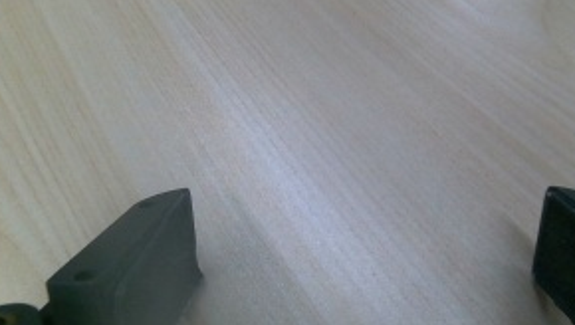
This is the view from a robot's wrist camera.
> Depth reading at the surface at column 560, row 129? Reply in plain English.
The surface at column 560, row 129 has a depth from the camera of 0.116 m.
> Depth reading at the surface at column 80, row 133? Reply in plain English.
The surface at column 80, row 133 has a depth from the camera of 0.130 m.
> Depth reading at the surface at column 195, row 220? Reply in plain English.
The surface at column 195, row 220 has a depth from the camera of 0.112 m.
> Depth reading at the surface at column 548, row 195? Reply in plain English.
The surface at column 548, row 195 has a depth from the camera of 0.080 m.
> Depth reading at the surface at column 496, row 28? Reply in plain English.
The surface at column 496, row 28 has a depth from the camera of 0.139 m.
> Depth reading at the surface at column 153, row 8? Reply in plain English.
The surface at column 153, row 8 has a depth from the camera of 0.157 m.
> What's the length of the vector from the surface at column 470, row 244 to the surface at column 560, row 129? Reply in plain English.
The surface at column 470, row 244 and the surface at column 560, row 129 are 0.046 m apart.
